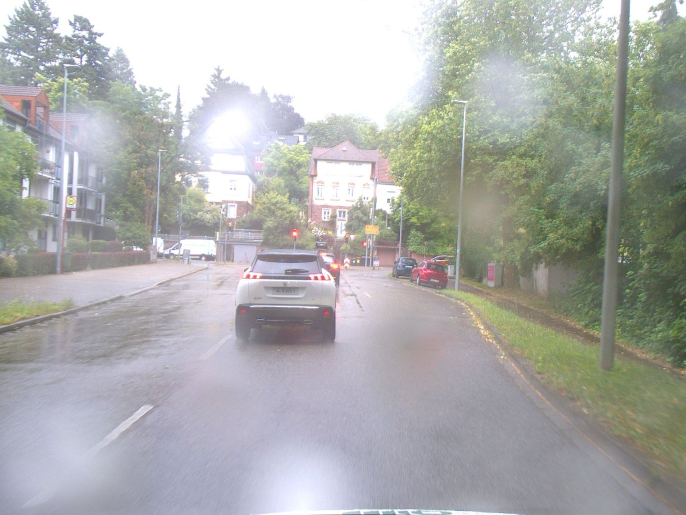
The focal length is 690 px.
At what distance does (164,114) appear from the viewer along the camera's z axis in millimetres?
57961

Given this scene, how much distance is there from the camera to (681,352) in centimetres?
1918

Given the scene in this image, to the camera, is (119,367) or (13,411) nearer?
(13,411)

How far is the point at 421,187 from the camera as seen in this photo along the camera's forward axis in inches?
1485

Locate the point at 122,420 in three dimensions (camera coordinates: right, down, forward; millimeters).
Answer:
(-1975, 1389, 6269)

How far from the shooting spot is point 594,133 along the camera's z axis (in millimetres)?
28171

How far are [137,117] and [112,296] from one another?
4210 centimetres

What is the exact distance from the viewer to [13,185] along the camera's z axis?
22.1 metres

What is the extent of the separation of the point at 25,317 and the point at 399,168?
27.9m

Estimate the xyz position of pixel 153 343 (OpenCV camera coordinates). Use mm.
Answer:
(-3043, 1321, 11192)

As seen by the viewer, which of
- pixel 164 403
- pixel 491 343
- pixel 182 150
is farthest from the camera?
pixel 182 150

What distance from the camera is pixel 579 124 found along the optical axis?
95.1 ft

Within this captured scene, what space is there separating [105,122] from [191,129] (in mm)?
7519

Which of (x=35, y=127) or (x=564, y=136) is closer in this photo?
(x=564, y=136)

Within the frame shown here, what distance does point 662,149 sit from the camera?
68.6 ft

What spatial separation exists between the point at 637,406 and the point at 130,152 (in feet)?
186

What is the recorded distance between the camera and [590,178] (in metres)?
25.9

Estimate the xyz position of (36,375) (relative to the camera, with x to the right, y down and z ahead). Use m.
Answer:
(-3.60, 1.33, 8.25)

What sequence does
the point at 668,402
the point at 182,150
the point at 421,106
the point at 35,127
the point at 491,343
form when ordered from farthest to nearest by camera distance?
the point at 182,150
the point at 35,127
the point at 421,106
the point at 491,343
the point at 668,402

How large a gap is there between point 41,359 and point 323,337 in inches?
167

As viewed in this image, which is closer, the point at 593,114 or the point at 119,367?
the point at 119,367

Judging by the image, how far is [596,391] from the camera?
22.6 ft

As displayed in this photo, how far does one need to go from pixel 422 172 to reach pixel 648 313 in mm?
17267
